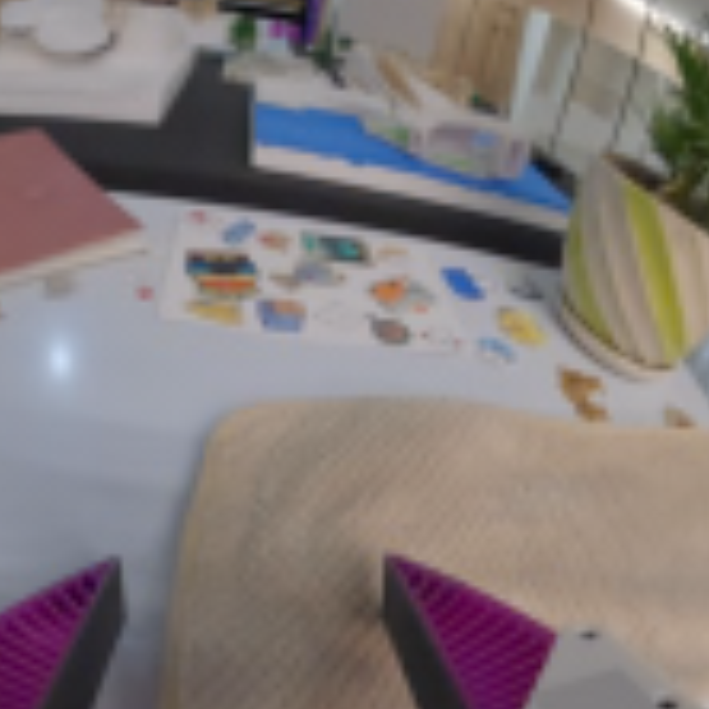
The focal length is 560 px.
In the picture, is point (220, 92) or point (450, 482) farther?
point (220, 92)

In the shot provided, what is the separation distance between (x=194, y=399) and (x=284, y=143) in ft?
1.419

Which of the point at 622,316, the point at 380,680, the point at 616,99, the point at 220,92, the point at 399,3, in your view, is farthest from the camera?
the point at 616,99

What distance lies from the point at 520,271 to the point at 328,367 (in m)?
0.280

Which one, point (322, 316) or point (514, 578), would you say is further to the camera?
point (322, 316)

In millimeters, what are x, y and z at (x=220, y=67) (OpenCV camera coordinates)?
(-255, -595, 1022)

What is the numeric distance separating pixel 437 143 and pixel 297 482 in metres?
0.553

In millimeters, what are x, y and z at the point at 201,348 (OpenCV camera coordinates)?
(-91, -4, 326)

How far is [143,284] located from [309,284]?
12.2 cm

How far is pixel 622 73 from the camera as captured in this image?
5.156 m

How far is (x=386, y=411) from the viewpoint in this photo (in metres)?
0.308

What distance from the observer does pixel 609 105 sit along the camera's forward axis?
539.2 cm

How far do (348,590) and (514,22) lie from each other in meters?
6.109

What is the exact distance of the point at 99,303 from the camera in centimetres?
32.9

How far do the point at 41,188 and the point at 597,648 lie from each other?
1.569 ft

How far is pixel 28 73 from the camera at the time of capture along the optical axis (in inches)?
24.41

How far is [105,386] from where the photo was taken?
27.9cm

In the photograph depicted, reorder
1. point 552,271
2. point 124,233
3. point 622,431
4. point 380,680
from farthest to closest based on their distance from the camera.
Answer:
point 552,271 > point 124,233 > point 622,431 > point 380,680

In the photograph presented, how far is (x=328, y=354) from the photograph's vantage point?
35.6cm

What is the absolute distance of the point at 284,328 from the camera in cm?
36.3

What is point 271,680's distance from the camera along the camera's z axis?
0.179 m

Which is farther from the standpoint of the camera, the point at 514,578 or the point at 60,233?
the point at 60,233

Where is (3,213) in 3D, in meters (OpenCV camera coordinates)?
(-0.265, -0.111, 0.358)
